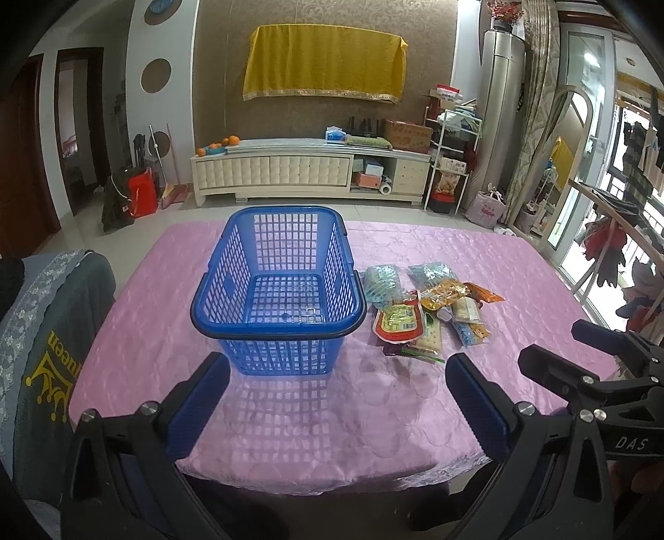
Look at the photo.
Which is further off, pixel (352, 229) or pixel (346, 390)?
pixel (352, 229)

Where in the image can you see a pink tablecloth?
(291, 416)

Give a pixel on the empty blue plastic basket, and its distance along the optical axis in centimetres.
(278, 328), 19.8cm

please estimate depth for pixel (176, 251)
44.1cm

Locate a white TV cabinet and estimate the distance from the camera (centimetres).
(307, 170), 152.4cm

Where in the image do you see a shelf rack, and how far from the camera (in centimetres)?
(452, 154), 152.2cm

